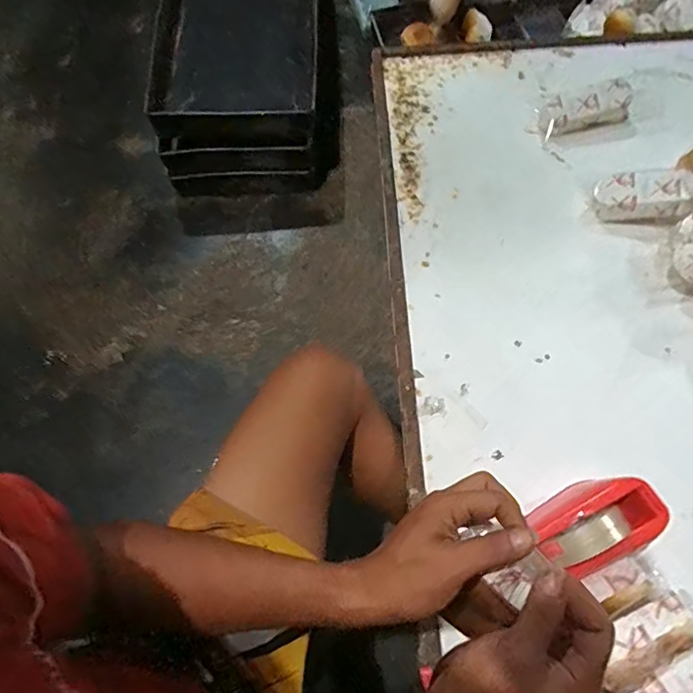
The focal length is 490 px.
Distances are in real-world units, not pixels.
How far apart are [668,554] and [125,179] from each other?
1.228 m

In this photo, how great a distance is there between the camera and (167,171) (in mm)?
1154

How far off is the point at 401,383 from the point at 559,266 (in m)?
0.319

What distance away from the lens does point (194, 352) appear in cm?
104.7

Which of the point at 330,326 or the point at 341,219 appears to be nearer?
the point at 330,326

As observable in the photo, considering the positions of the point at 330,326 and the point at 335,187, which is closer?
the point at 330,326

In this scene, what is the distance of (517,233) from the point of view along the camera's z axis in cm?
78.7

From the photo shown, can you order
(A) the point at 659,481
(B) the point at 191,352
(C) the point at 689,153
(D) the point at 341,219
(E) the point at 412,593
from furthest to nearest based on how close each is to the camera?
(D) the point at 341,219 > (B) the point at 191,352 > (C) the point at 689,153 > (A) the point at 659,481 > (E) the point at 412,593

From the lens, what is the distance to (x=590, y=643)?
31.4cm

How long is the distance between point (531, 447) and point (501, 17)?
1107 mm

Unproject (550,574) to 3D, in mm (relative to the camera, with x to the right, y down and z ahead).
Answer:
(133, 148, 327)

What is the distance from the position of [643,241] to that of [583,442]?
13.21 inches

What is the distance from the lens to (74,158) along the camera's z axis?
3.377ft

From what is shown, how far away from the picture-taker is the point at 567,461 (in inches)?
25.43

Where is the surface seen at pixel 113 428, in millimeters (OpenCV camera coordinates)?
(-472, 165, 976)

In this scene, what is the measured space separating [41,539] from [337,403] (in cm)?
30.7

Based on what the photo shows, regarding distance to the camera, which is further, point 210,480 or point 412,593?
point 210,480

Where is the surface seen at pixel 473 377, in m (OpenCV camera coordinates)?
(0.178, 0.042, 0.687)

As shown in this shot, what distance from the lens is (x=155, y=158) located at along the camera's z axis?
113.0 cm

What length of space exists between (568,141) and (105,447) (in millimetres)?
1047

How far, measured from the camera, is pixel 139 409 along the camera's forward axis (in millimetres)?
991

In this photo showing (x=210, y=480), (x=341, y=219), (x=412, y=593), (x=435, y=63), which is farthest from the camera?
(x=341, y=219)

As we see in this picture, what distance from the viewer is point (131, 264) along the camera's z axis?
3.716 feet
